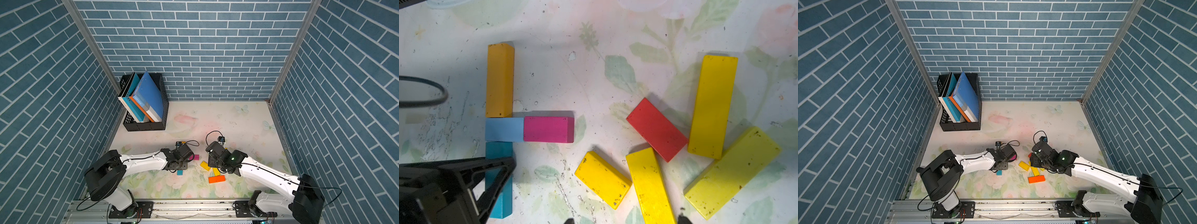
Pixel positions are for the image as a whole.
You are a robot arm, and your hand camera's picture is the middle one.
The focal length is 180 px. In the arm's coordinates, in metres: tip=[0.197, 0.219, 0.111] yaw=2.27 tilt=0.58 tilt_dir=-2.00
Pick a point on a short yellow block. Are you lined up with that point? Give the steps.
Short yellow block: at (603, 179)
Where the gripper would land: (644, 180)
Offset right in the image ~ -0.045 m
Offset up in the image ~ -0.002 m
Image right, in the arm's axes = (cos(yaw), sin(yaw)) = (cos(2.27), sin(2.27)) = (-0.644, 0.765)
Image up, in the arm's axes = (-sin(yaw), cos(yaw)) = (-0.765, -0.644)
Move = offset right * image right + offset up * image up = -0.045 * (-0.644, 0.765) + (-0.002) * (-0.765, -0.644) = (0.031, -0.033) m
New position = tip + move = (0.197, 0.219) + (0.031, -0.033) = (0.228, 0.186) m
Length of the move = sqrt(0.031**2 + (-0.033)**2) = 0.045 m
Lined up (within 0.02 m)? 0.045 >= 0.02, so no
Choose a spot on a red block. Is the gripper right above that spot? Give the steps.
Red block: at (657, 129)
Where the gripper would land: (644, 180)
Offset right in the image ~ 0.012 m
Offset up in the image ~ 0.049 m
Image right, in the arm's axes = (cos(yaw), sin(yaw)) = (cos(2.27), sin(2.27)) = (-0.644, 0.765)
Image up, in the arm's axes = (-sin(yaw), cos(yaw)) = (-0.765, -0.644)
Move = offset right * image right + offset up * image up = 0.012 * (-0.644, 0.765) + 0.049 * (-0.765, -0.644) = (-0.045, -0.022) m
New position = tip + move = (0.197, 0.219) + (-0.045, -0.022) = (0.152, 0.197) m
Length of the move = sqrt((-0.045)**2 + (-0.022)**2) = 0.050 m
Lined up (within 0.02 m)? 0.050 >= 0.02, so no
